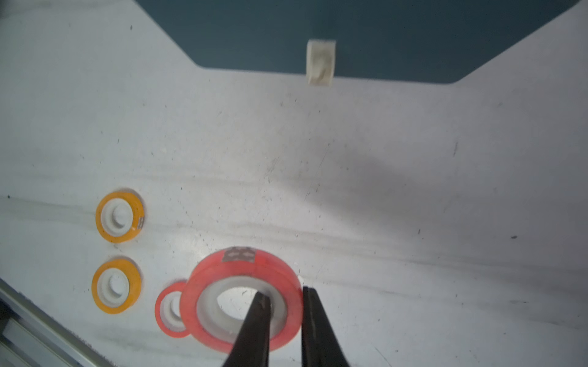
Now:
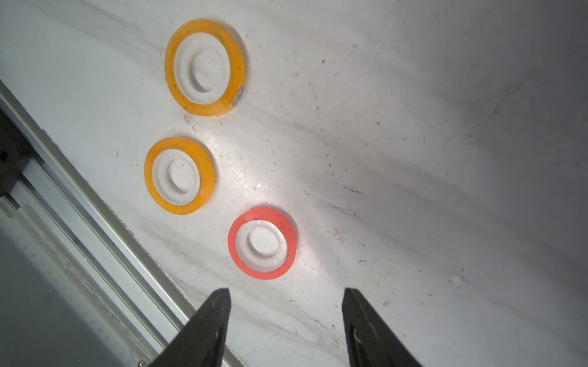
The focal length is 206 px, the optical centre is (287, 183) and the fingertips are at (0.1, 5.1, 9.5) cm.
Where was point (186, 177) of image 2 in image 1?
[121, 284]
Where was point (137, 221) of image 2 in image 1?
[93, 332]
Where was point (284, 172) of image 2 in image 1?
[180, 255]
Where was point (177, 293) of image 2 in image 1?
out of view
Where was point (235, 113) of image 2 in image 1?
[143, 231]
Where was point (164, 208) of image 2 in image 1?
[110, 313]
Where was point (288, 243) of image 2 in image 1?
[193, 300]
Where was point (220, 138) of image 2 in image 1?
[138, 250]
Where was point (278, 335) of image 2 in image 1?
out of view
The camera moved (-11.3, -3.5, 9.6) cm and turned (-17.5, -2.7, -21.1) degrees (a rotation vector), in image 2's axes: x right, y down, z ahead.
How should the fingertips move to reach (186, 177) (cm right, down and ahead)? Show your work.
Same point in image 1: (121, 284)
Lens distortion: small
Without the rotation = (121, 284) rotated by (17.5, 2.7, 21.1) degrees = (132, 156)
Parallax in x = 132 - 186 = -54 px
Pixels from centre = 132 - 287 = -155 px
Depth = (focal length * move right - pixels from centre * move ahead) / parallax = (206 * (-11.3) - (-155) * 9.6) / (-54) = (-2327.8 - (-1488)) / (-54) = -839.8 / (-54) = 15.6 cm
Right of the camera = (x - centre x) * depth / focal length = (186 - 287) * 15.6 / 206 = -7.6 cm
Down from the camera = (y - centre y) * depth / focal length = (177 - 183) * 15.6 / 206 = -0.5 cm
Offset = (right, down, depth) - fingertips = (-7.6, -0.5, 15.6) - (0.1, 5.1, 9.5) = (-7.7, -5.6, 6.1) cm
Between the fingers? no
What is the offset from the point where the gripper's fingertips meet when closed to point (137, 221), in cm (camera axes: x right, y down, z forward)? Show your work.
Same point in image 1: (93, 332)
Lens distortion: small, but non-square pixels can throw off triangulation
Estimated depth ~ 17.6 cm
Right of the camera ~ -12.8 cm
Down from the camera ~ 3.0 cm
Offset = (right, down, depth) - fingertips = (-12.8, 3.0, 17.6) - (0.1, 5.1, 9.5) = (-12.9, -2.1, 8.1) cm
Between the fingers? no
